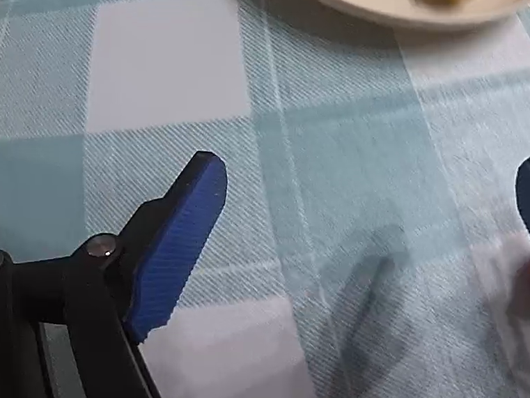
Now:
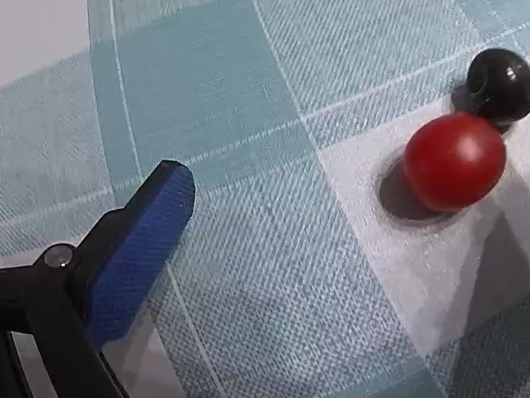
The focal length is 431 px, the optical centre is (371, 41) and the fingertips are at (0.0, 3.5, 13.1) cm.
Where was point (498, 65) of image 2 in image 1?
out of view
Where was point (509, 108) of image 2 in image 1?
out of view
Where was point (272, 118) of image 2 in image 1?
[436, 215]
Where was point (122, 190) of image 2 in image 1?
[292, 264]
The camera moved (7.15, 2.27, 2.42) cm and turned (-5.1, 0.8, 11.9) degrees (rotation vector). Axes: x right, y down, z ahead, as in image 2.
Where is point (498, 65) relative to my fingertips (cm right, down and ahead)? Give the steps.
In image 1: out of view, so can't triangulate
Estimated depth ≈ 13.7 cm
Right of the camera ≈ 4.2 cm
Down from the camera ≈ 0.8 cm
From the fingertips = (right, down, depth) − fingertips = (4.2, 0.8, 13.7) − (0.0, 3.5, 13.1) = (4.2, -2.7, 0.6) cm
Is that point where the fingertips would close? no
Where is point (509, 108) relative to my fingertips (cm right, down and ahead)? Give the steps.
In image 1: out of view, so can't triangulate
Estimated depth ≈ 13.5 cm
Right of the camera ≈ 4.5 cm
Down from the camera ≈ 2.2 cm
From the fingertips = (right, down, depth) − fingertips = (4.5, 2.2, 13.5) − (0.0, 3.5, 13.1) = (4.5, -1.3, 0.4) cm
Is that point where the fingertips would close? maybe
